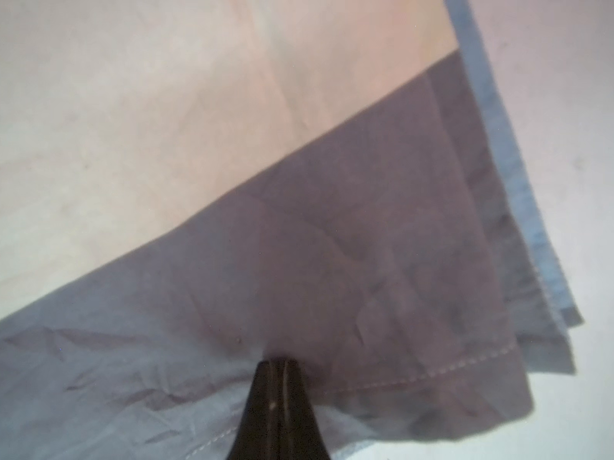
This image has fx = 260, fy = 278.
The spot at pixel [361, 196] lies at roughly 3.5 in from the camera.
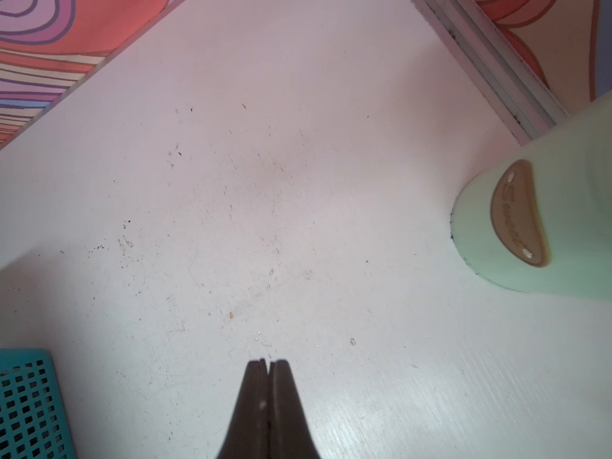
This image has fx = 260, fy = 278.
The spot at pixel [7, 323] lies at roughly 12.1 in from the camera.
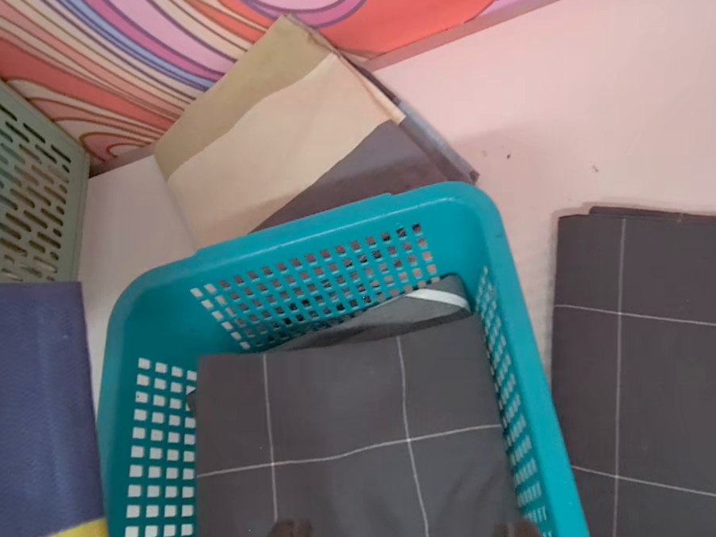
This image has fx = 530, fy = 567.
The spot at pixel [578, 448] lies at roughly 13.2 in from the camera.
